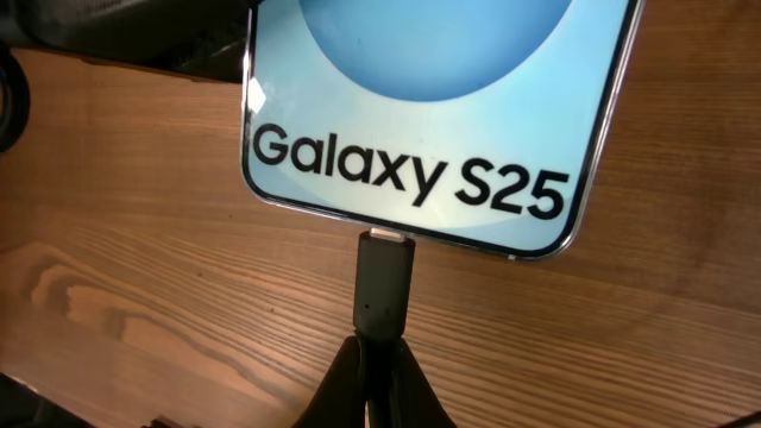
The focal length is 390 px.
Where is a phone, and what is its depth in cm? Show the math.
Pixel: (429, 102)
Edge pixels: (243, 128), (607, 128)
Size in the image = 607 - 243 = 364 px
Real size ≈ 6.7 cm
Distance from the camera = focal length × real size / size in the image = 390 × 6.7 / 364 = 7.2 cm
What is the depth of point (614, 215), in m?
0.258
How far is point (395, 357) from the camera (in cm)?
7.9
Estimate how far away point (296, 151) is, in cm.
7.7
